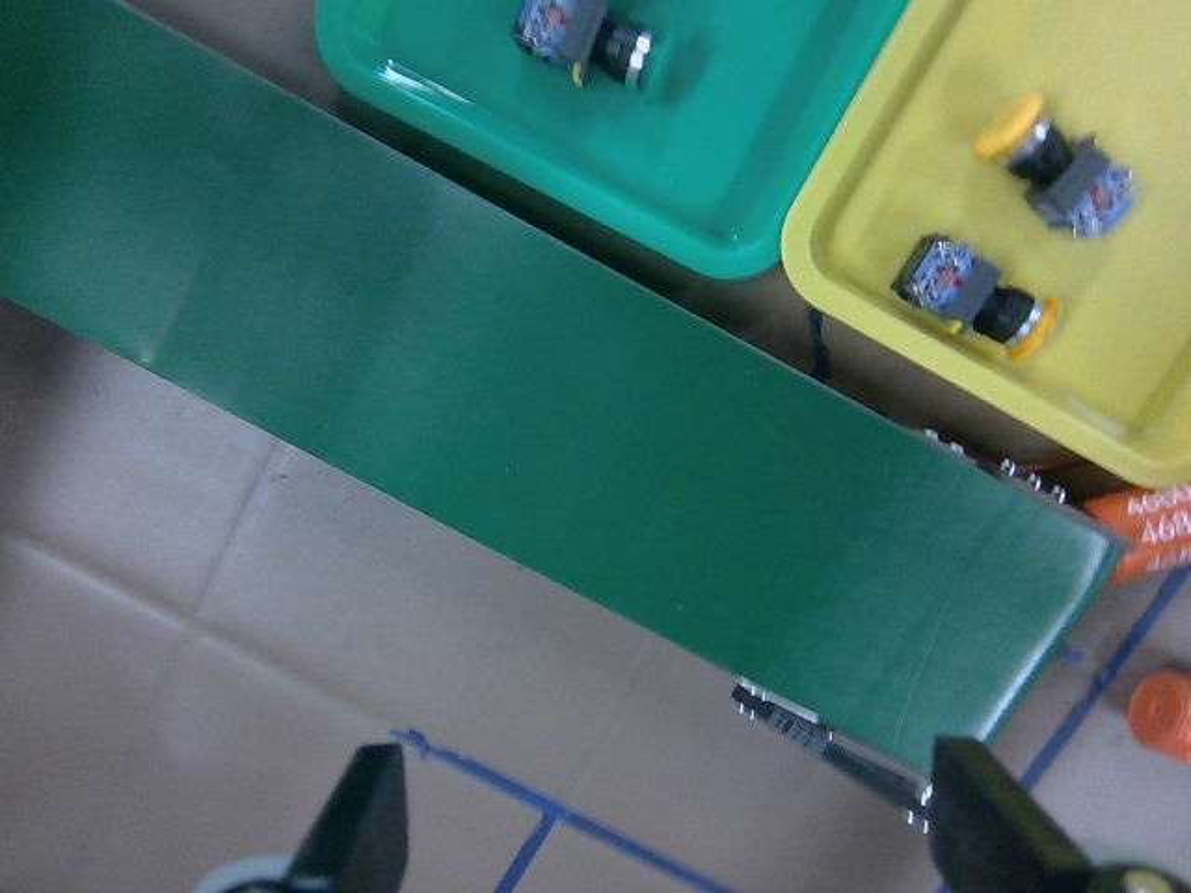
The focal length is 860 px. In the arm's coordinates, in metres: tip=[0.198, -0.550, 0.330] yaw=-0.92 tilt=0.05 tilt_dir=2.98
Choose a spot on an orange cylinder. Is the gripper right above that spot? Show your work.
Orange cylinder: at (1160, 706)
Spot straight below the gripper: (646, 498)
Gap right in the picture: about 0.288 m
Gap up in the picture: about -0.132 m
Picture right, in the arm's axes = (cos(yaw), sin(yaw)) = (cos(-0.92), sin(-0.92)) = (0.606, -0.796)
Picture up, in the arm's axes = (-sin(yaw), cos(yaw)) = (0.796, 0.606)
Move = gap right * picture right + gap up * picture up = 0.288 * (0.606, -0.796) + (-0.132) * (0.796, 0.606) = (0.069, -0.309) m
Goal = tip + move = (0.198, -0.550) + (0.069, -0.309) = (0.267, -0.859) m
Length of the move = sqrt(0.069^2 + (-0.309)^2) = 0.317 m
Lined up (within 0.02 m)? 0.317 >= 0.02, so no
